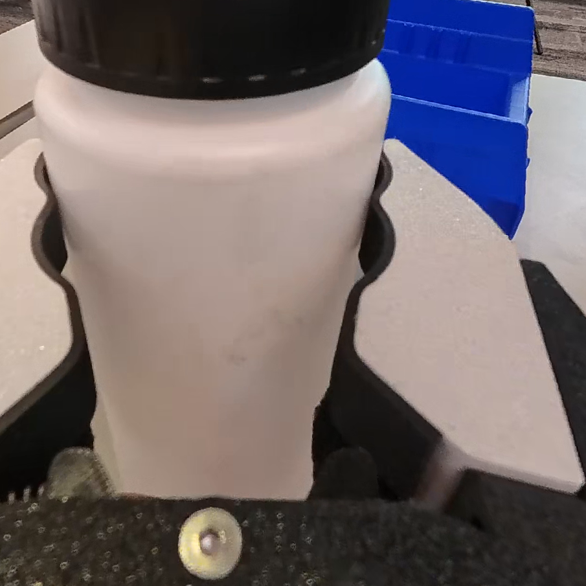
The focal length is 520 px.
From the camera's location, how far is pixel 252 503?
0.189ft

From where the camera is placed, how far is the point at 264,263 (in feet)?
0.309

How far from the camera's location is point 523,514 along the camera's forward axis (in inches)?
2.56

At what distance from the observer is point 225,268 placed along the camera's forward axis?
3.65 inches

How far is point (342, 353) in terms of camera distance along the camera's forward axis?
3.05 inches

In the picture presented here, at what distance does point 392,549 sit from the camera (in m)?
0.057
